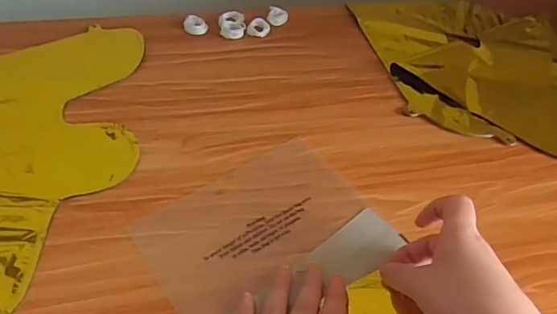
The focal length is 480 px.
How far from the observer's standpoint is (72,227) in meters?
0.411

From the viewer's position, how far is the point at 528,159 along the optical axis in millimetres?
484

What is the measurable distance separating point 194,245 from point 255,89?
21.6 cm

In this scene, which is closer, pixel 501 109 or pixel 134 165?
pixel 134 165

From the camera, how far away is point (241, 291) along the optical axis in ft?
1.249

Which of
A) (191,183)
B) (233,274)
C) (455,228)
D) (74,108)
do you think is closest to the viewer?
(455,228)

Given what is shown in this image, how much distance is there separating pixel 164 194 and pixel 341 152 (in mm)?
180

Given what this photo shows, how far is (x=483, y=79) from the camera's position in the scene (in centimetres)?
57.0

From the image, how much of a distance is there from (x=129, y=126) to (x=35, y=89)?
0.389 feet

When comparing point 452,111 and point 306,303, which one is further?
point 452,111

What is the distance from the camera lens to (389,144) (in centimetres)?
49.7

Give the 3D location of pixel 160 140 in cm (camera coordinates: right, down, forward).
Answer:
(-12.1, -1.7, 48.6)

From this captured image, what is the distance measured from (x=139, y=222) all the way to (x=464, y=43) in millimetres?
452

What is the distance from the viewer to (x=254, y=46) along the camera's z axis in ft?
1.996

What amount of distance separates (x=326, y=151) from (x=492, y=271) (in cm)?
21.4

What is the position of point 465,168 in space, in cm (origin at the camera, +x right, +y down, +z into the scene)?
(18.7, 1.2, 47.6)

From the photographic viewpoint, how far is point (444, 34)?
24.77 inches

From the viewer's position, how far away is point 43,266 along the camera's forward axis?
38.7 centimetres

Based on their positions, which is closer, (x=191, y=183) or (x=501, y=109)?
(x=191, y=183)

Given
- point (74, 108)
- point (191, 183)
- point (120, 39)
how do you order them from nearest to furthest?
point (191, 183), point (74, 108), point (120, 39)

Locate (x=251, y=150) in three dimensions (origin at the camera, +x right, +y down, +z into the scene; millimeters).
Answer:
(-28, -6, 485)

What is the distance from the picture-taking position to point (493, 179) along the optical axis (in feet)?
1.529

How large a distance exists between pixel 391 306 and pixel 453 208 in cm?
9.1
